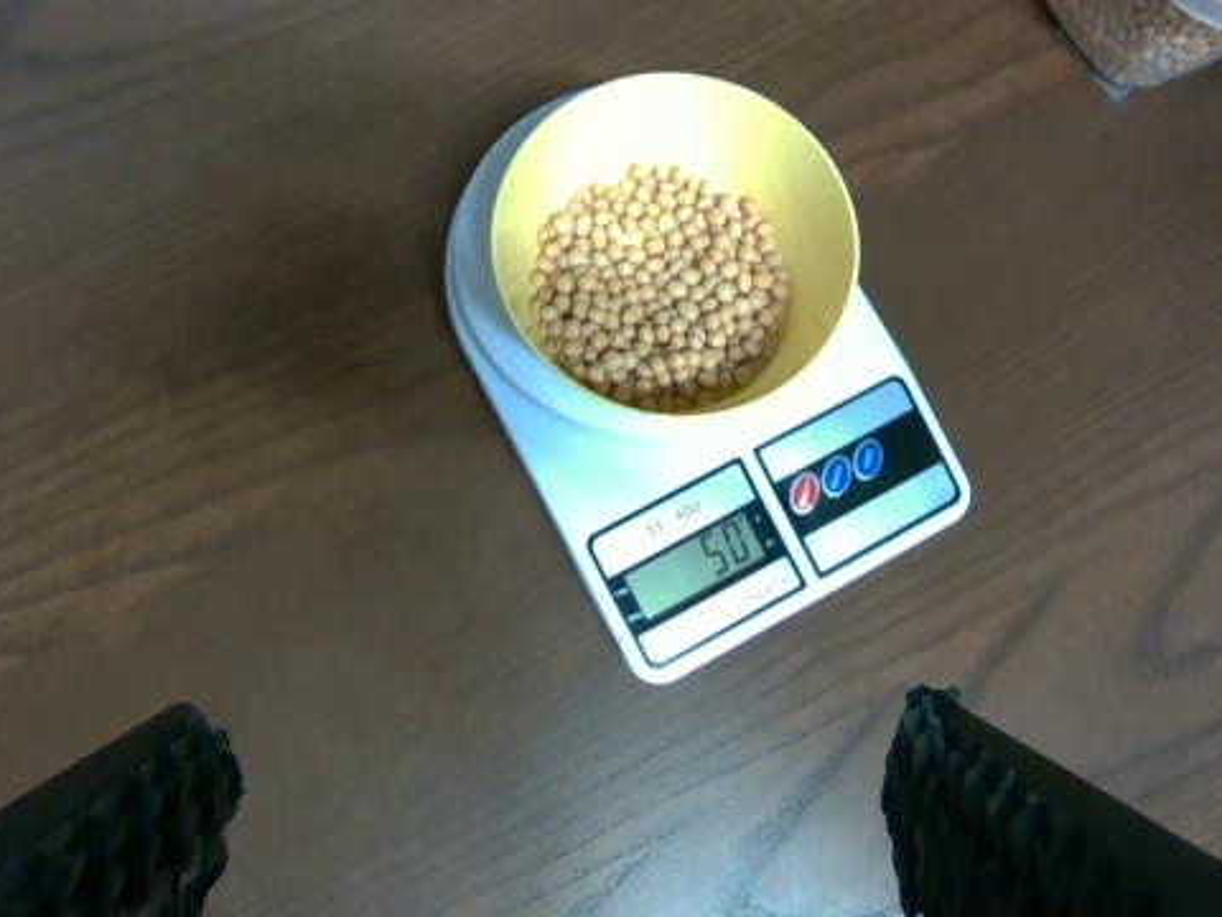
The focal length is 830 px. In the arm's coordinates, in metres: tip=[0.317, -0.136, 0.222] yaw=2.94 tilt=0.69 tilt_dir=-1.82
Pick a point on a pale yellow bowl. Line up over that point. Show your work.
Pale yellow bowl: pixel (678, 118)
Spot straight below the gripper: (534, 684)
Error right in the image ≈ 0.046 m
Error up in the image ≈ 0.195 m
Image right, in the arm's axes = (cos(yaw), sin(yaw)) = (cos(2.94), sin(2.94)) = (-0.980, 0.200)
Image up, in the arm's axes = (-sin(yaw), cos(yaw)) = (-0.200, -0.980)
Move = error right × image right + error up × image up = 0.046 × (-0.980, 0.200) + 0.195 × (-0.200, -0.980) = (-0.084, -0.182) m
Goal = tip + move = (0.317, -0.136) + (-0.084, -0.182) = (0.233, -0.318) m
Distance to move = √((-0.084)² + (-0.182)²) = 0.200 m
Already lined up (within 0.02 m)? 0.200 ≥ 0.02, so no
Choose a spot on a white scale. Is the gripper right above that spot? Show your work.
White scale: pixel (719, 526)
Spot straight below the gripper: (534, 684)
Error right in the image ≈ 0.069 m
Error up in the image ≈ 0.059 m
Image right, in the arm's axes = (cos(yaw), sin(yaw)) = (cos(2.94), sin(2.94)) = (-0.980, 0.200)
Image up, in the arm's axes = (-sin(yaw), cos(yaw)) = (-0.200, -0.980)
Move = error right × image right + error up × image up = 0.069 × (-0.980, 0.200) + 0.059 × (-0.200, -0.980) = (-0.079, -0.044) m
Goal = tip + move = (0.317, -0.136) + (-0.079, -0.044) = (0.238, -0.180) m
Distance to move = √((-0.079)² + (-0.044)²) = 0.090 m
Lined up (within 0.02 m)? 0.090 ≥ 0.02, so no
